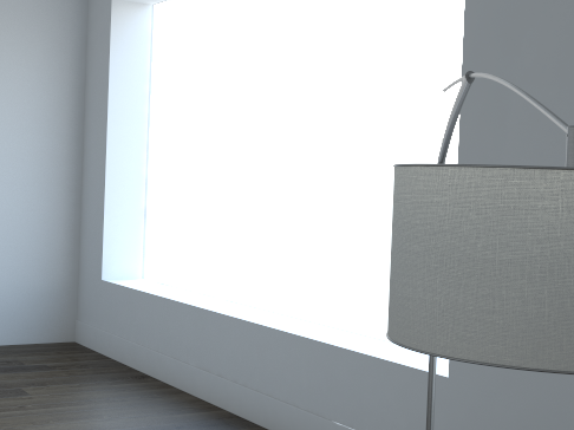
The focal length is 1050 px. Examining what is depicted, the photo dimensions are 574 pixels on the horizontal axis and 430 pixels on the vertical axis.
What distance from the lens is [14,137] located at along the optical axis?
29.2 feet

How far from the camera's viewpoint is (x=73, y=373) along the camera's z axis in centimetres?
774

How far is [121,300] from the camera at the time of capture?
8.31 m

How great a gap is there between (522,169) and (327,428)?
15.4 feet

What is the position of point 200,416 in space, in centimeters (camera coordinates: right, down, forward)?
(-52, 123, 645)

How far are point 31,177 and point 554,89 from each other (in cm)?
580

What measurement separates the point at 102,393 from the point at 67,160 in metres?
2.72

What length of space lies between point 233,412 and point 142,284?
219 cm

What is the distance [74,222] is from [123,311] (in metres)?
1.26

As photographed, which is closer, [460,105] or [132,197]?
[460,105]

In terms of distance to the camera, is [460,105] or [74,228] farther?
[74,228]

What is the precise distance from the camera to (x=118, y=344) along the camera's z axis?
8.29m

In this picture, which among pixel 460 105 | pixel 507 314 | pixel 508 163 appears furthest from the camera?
pixel 508 163

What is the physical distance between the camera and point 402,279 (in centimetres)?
116

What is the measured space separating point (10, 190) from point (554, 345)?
8294 millimetres

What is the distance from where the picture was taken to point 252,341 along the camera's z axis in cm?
638

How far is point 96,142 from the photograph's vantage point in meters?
8.89

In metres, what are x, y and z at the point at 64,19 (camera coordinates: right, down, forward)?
(-1.87, -1.65, 9.05)

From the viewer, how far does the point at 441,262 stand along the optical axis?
1.09m

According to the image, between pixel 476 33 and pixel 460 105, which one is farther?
pixel 476 33

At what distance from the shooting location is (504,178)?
1032mm

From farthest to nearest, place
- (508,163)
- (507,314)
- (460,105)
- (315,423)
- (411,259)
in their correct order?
(315,423) → (508,163) → (460,105) → (411,259) → (507,314)

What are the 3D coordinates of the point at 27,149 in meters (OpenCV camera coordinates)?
(-2.15, -0.55, 8.95)
